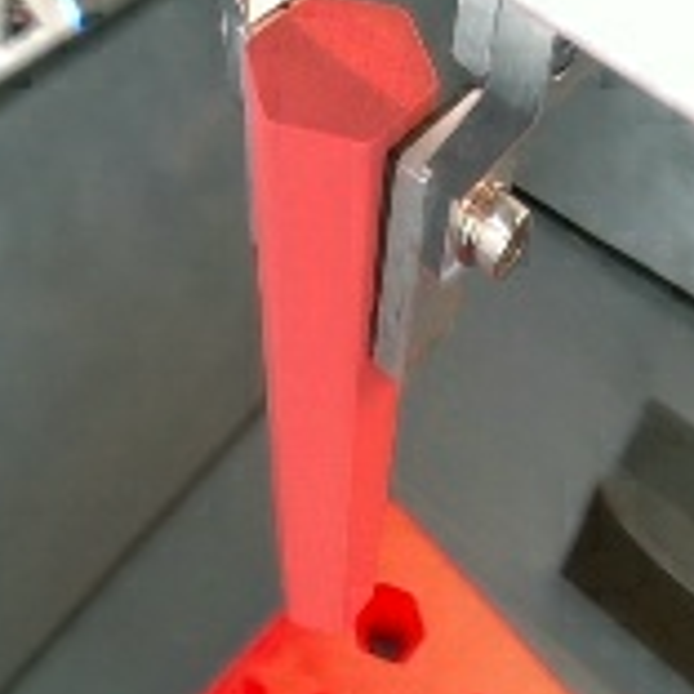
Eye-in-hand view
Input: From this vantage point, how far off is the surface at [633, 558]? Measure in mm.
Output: 389 millimetres
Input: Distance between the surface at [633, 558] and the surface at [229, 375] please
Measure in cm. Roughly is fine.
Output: 27 centimetres
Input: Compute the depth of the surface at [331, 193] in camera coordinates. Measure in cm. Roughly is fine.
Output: 13 centimetres
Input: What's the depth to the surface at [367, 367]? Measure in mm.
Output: 164 millimetres
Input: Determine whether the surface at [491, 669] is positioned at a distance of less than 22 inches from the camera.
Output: yes
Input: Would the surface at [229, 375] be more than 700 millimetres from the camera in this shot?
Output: no
